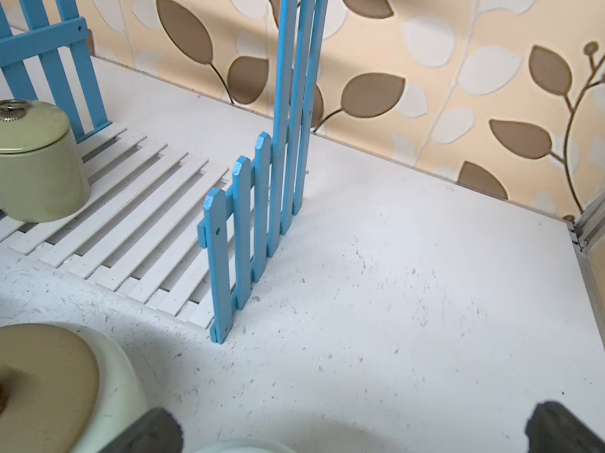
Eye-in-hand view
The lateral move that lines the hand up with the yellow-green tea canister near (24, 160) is 0.294 m to the left.
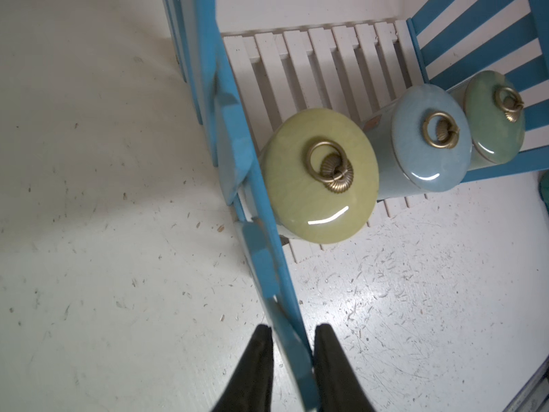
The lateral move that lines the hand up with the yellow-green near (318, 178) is 0.013 m to the right.
